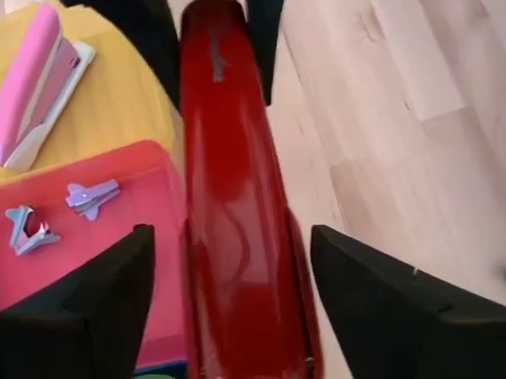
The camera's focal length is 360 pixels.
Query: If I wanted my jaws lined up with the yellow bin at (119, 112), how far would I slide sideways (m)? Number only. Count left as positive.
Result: 0.107
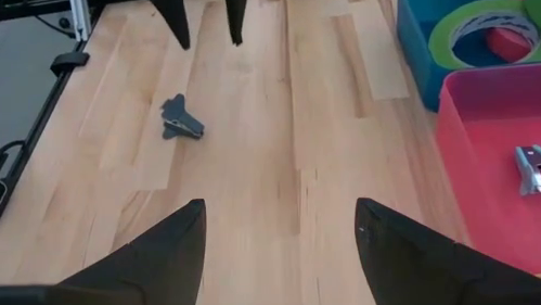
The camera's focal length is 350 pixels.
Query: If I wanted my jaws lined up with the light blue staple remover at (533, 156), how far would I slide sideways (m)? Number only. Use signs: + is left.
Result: -0.245
